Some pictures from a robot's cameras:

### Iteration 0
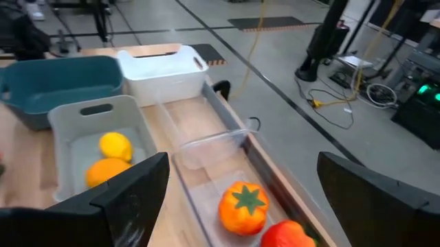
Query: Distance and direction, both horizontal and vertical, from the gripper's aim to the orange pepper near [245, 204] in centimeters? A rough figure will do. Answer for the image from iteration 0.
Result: right: 2 and down: 17

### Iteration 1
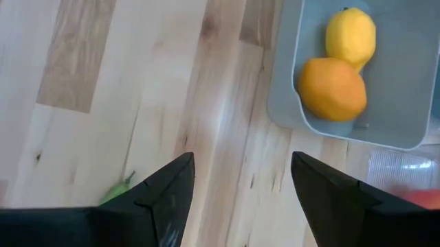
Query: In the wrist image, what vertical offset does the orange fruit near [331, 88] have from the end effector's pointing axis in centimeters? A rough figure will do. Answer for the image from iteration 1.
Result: up: 1
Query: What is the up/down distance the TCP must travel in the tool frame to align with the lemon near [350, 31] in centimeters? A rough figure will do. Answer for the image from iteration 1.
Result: up: 7
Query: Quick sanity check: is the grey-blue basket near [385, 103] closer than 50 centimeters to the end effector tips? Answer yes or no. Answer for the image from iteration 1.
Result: yes
